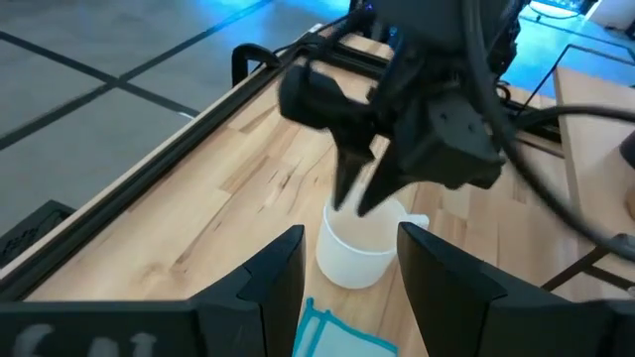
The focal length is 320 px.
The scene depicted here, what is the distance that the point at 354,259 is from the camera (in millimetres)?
312

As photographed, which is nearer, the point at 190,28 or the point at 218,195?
the point at 218,195

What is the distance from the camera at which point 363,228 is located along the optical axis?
1.246ft

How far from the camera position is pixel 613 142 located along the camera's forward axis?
0.380 metres

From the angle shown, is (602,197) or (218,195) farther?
(218,195)

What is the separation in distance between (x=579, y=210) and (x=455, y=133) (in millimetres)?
199

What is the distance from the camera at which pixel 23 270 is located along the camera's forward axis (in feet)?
1.027

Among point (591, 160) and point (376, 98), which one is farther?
point (591, 160)

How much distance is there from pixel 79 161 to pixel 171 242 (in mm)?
1481

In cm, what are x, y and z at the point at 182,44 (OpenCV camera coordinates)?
(-102.6, -102.2, 236.3)

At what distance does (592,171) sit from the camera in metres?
0.334

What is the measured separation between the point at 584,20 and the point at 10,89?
546.5 cm

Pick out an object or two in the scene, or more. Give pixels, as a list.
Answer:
- white mug (359,246)

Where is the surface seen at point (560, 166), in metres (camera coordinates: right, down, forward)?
(0.438, -0.029, 0.583)

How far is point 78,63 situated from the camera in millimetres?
2010

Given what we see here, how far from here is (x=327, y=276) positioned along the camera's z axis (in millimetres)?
363

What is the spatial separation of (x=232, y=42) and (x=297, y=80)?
8.512 ft

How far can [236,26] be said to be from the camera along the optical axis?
2.684 m
